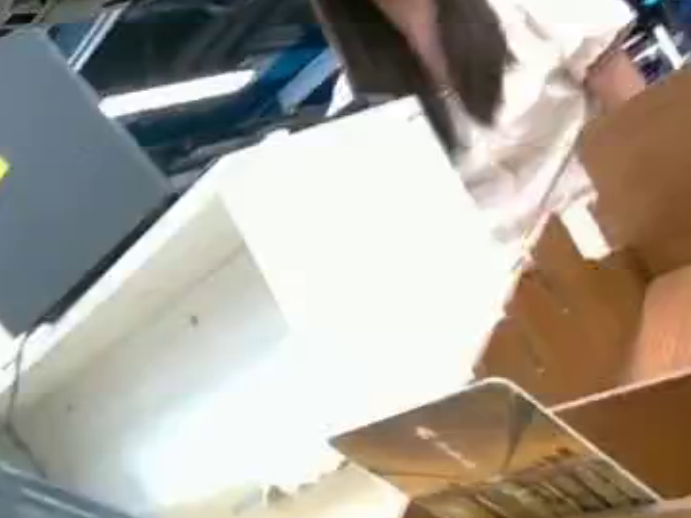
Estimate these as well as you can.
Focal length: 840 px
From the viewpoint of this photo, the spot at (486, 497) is 6 in away.
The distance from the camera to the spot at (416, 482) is 6 in.
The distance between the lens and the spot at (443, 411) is 6 in.
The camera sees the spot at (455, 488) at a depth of 6 in.
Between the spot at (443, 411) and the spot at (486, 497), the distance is 1 in.
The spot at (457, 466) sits 6 in from the camera.
